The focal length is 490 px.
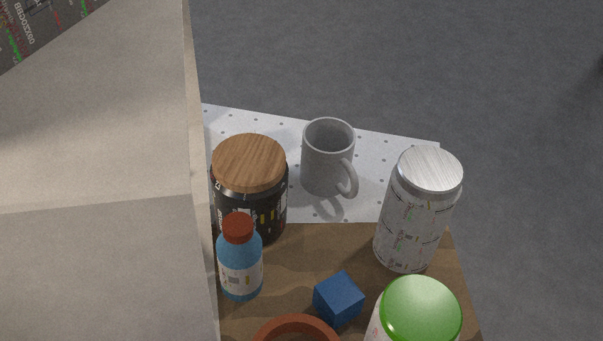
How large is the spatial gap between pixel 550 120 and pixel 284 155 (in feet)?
6.084

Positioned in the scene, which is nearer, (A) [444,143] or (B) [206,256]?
(B) [206,256]

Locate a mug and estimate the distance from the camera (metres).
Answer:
(328, 166), 0.601 metres

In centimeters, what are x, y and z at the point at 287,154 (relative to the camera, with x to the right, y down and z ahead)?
(-1.9, -2.2, 69.4)

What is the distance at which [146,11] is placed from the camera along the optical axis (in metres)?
0.391

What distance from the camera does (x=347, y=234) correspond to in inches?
23.84

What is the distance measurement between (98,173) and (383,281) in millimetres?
376

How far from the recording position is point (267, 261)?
0.574 metres

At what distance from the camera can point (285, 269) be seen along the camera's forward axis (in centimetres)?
56.7

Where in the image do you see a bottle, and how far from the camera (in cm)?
[239,258], 47.8 cm

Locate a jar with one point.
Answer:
(251, 182)

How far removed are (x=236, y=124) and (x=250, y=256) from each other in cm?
29.5

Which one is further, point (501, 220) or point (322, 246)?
point (501, 220)

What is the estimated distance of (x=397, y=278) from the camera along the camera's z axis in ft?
1.425

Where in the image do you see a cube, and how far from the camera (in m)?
(338, 300), 0.503 m

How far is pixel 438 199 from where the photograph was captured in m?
0.472

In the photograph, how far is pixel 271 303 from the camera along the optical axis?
0.538m

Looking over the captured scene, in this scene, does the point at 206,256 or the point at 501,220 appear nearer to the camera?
the point at 206,256

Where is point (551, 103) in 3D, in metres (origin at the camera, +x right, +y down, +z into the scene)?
(1.073, -0.288, 2.124)

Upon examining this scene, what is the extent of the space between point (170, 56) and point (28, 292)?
180 mm

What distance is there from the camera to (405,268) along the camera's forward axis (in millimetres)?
556
